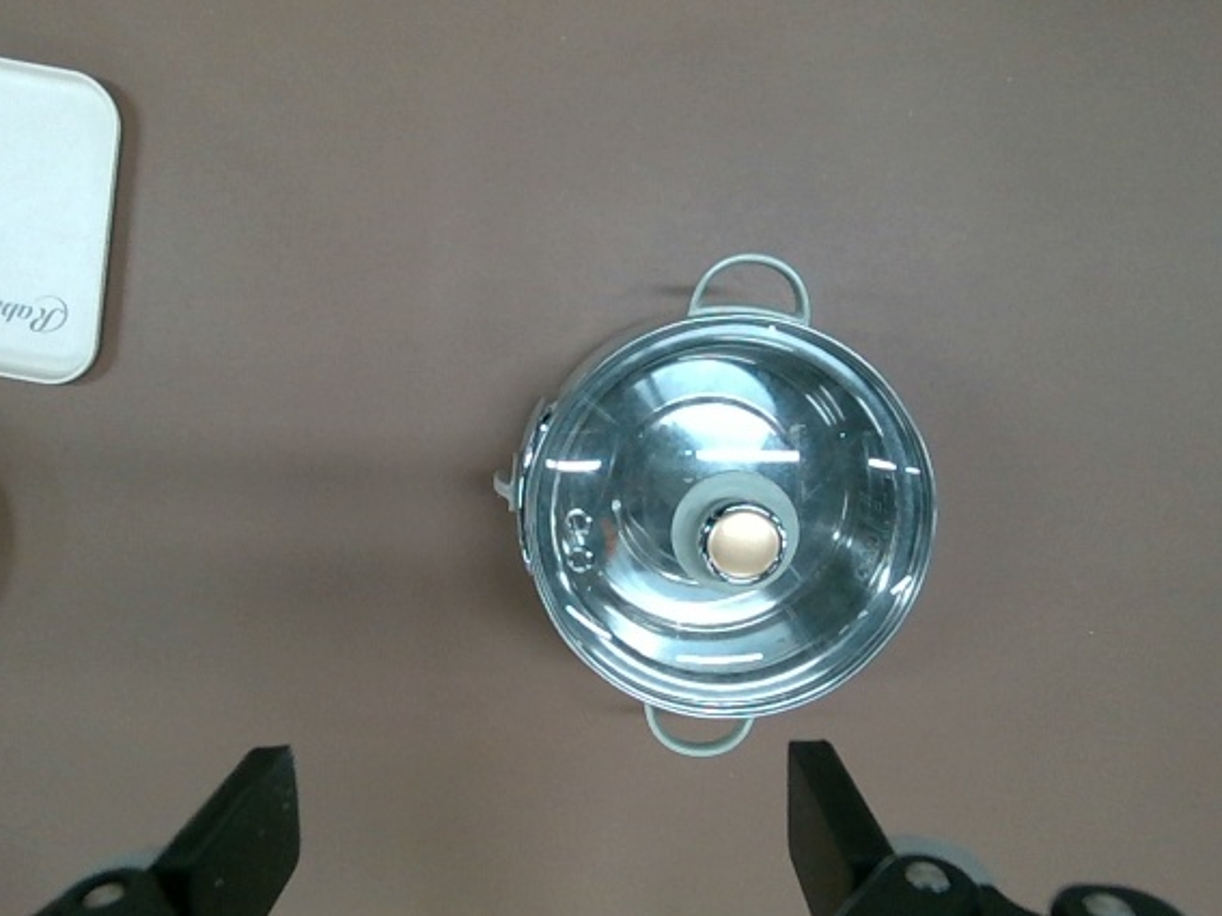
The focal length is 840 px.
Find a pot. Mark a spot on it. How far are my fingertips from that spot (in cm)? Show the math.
Where the fingertips would meet: pixel (543, 757), depth ≈ 16.4 cm
Pot: pixel (718, 488), depth ≈ 45.1 cm
Ahead = object depth − fingertip depth = 45.1 − 16.4 = 28.7 cm
Right of the fingertips ≈ 7.6 cm
Down from the fingertips ≈ -4.1 cm
Total distance = √(ahead² + right² + down²) = √(28.7² + 7.6² + (-4.1)²) = 30.0 cm
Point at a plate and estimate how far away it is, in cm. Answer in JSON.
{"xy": [11, 143], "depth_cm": 58.2}
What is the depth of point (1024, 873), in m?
0.653
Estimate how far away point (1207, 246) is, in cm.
59.4
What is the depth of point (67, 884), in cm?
65.7
